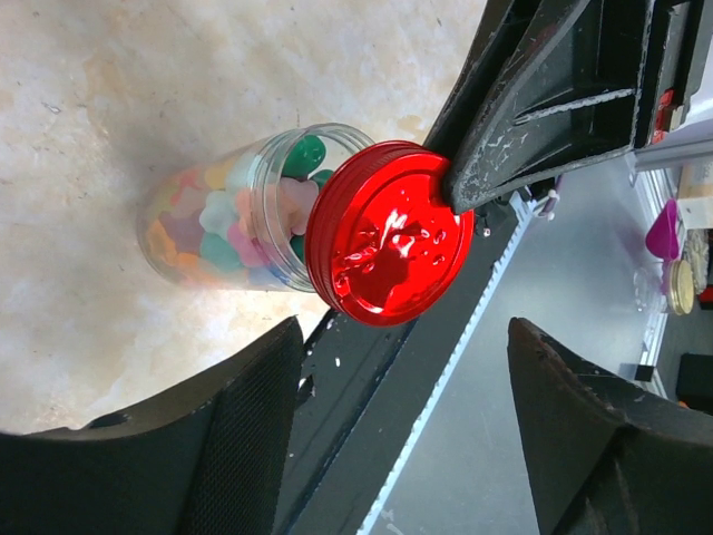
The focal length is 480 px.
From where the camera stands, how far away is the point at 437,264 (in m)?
0.172

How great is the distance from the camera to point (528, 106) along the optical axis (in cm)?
15.9

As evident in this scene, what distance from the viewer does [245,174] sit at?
17.9cm

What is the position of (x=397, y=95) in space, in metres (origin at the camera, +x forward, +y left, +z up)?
(0.377, -0.033, 0.135)

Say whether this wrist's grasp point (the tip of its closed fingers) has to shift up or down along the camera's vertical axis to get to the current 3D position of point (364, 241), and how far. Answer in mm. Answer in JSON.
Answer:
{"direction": "up", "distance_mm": 27}

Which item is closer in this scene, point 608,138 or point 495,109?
point 495,109

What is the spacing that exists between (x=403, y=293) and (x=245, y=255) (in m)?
0.065

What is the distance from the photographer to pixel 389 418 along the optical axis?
13.85 inches

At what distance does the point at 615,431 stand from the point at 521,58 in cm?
12.4

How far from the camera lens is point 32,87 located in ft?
0.729

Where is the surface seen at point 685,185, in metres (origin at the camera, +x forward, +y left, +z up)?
(0.921, -0.677, 0.169)

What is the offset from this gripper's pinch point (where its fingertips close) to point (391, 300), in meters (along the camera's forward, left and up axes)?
(0.017, 0.003, 0.008)

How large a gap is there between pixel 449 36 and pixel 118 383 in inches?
14.80

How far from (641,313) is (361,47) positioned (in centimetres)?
64.9

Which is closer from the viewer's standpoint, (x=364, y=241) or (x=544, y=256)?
(x=364, y=241)

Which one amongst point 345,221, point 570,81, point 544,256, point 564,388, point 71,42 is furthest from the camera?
point 544,256

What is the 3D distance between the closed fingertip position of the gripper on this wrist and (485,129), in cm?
7.0

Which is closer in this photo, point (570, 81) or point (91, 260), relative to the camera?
point (570, 81)

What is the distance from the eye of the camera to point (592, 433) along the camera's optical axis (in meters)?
0.078

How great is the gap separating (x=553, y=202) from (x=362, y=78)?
0.967 feet

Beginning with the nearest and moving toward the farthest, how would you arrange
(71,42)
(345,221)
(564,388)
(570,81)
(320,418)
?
(564,388)
(345,221)
(570,81)
(71,42)
(320,418)

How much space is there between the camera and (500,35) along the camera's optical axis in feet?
0.524

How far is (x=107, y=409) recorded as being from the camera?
0.237 m

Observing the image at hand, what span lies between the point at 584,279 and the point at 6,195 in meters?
0.584

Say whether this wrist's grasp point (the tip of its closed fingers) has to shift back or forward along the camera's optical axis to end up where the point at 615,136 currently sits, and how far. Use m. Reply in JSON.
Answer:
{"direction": "forward", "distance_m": 0.027}

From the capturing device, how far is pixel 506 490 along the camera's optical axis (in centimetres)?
45.6

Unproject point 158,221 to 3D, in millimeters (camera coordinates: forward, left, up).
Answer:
(231, 90, 21)
